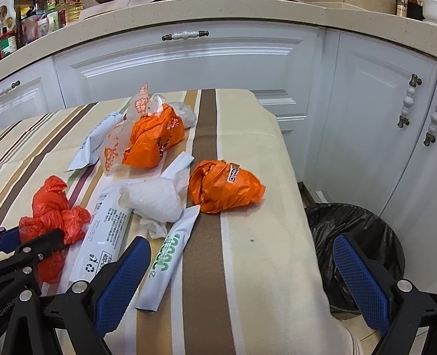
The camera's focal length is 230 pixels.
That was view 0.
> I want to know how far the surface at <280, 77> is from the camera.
63.6 cm
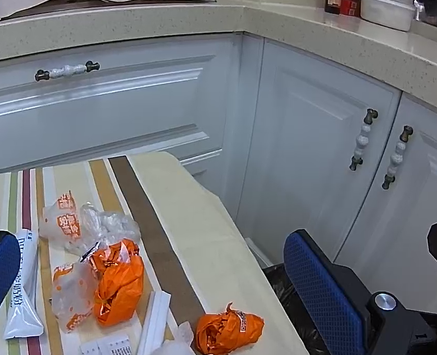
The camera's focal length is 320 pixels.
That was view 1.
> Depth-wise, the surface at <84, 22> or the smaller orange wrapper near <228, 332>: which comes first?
the smaller orange wrapper near <228, 332>
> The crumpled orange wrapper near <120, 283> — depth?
26.0 cm
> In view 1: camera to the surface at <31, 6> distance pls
44.2 cm
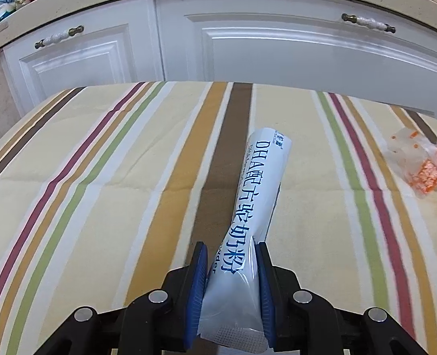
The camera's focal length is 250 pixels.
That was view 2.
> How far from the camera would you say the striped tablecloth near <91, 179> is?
22.4 cm
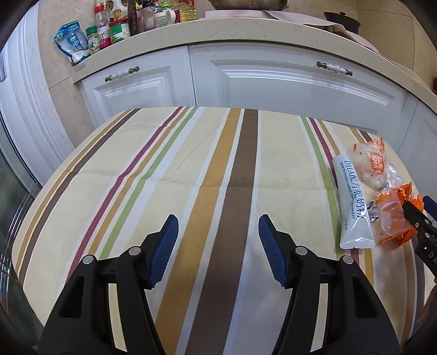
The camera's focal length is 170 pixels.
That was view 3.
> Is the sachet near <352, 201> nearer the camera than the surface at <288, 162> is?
yes
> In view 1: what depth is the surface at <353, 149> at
58.8 cm
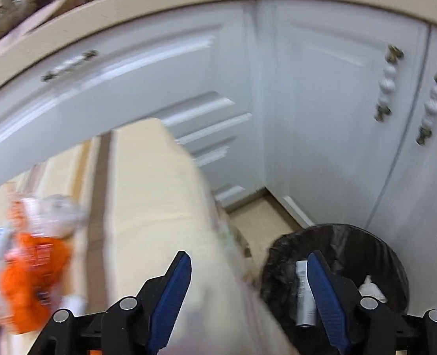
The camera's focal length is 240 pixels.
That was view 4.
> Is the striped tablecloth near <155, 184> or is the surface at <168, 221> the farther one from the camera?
the striped tablecloth near <155, 184>
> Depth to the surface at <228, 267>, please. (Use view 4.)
19.0 cm
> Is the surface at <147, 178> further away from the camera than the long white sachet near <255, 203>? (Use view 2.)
yes
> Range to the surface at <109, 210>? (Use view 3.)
18.9 cm
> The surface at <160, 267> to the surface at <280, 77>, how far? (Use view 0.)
65.8 cm
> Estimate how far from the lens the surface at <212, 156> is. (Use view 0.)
26.5 cm
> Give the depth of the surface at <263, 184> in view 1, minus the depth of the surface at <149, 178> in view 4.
59.9 cm
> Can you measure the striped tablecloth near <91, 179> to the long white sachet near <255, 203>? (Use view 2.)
17.7 cm
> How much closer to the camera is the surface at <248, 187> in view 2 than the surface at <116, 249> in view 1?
15.8 cm
